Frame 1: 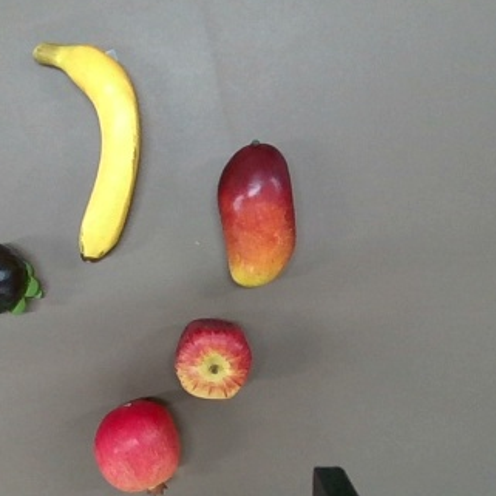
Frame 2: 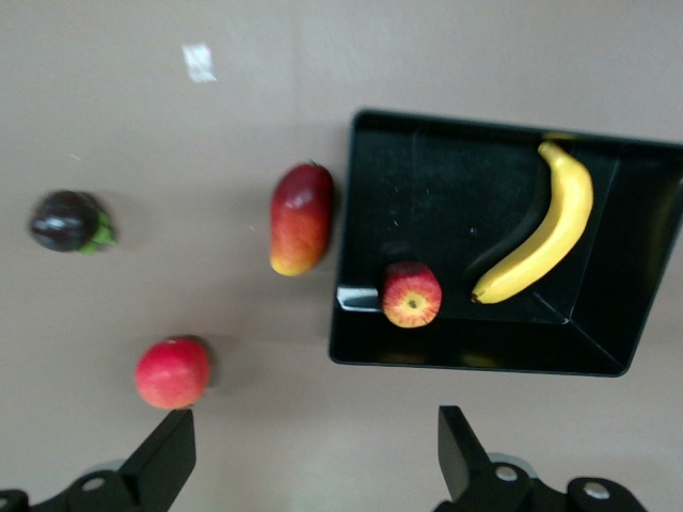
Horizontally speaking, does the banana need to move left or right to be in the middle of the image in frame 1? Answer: right
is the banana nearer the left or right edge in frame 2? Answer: right
